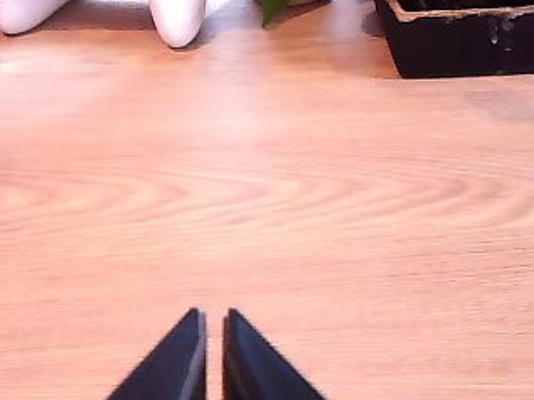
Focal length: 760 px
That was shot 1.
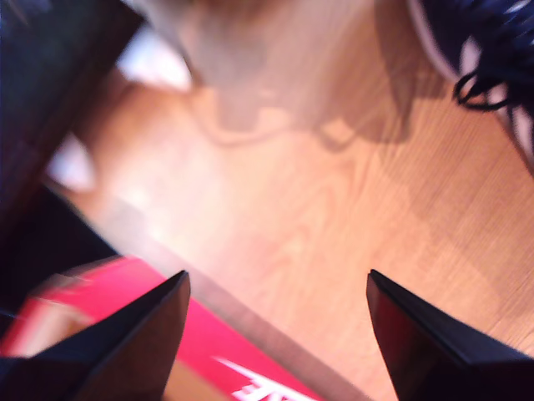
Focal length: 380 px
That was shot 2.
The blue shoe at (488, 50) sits 23.5 cm from the camera.
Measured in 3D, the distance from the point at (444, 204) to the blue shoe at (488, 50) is 11.4 cm.
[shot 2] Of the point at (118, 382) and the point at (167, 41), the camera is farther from the point at (167, 41).
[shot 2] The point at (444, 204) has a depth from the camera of 29.7 cm.
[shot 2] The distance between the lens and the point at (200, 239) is 34.6 cm.
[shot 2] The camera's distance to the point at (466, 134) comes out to 29.1 cm.
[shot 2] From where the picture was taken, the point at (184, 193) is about 34.8 cm away.
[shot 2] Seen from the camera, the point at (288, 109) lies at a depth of 32.1 cm.
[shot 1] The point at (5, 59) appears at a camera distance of 50.1 cm.
